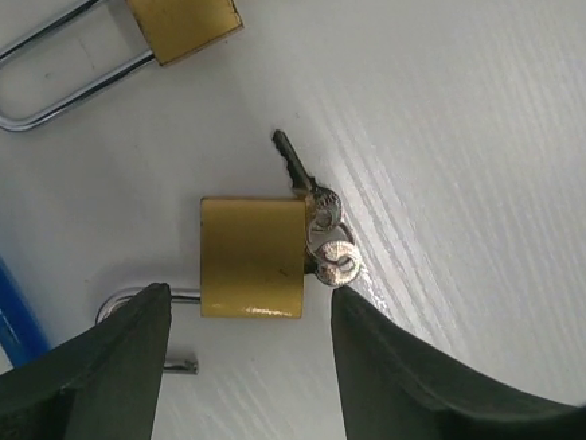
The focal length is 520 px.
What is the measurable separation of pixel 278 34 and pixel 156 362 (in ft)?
0.323

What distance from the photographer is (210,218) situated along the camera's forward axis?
0.151 m

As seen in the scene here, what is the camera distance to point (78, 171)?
0.514ft

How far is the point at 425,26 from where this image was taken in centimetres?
15.7

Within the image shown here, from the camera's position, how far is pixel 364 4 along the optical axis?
154 mm

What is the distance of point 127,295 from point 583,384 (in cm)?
15.8

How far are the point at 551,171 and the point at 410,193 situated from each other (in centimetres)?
4.5

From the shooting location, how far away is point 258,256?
0.154 metres

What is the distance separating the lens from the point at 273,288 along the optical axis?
156 mm

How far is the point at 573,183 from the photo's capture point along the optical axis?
0.170 metres

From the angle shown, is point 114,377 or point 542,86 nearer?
point 114,377

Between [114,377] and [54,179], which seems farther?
[54,179]

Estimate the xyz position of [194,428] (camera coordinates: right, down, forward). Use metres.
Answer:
(-0.034, 0.072, 0.176)

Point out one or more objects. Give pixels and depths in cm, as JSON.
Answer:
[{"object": "small brass padlock", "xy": [254, 254], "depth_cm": 15.4}, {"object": "shackle", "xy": [186, 363], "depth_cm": 17.0}]

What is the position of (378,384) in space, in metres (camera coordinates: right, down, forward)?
(0.015, 0.029, 0.094)

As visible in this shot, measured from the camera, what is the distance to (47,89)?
0.151 m

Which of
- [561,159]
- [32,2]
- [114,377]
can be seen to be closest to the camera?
[114,377]

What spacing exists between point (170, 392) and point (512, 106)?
14.3 cm
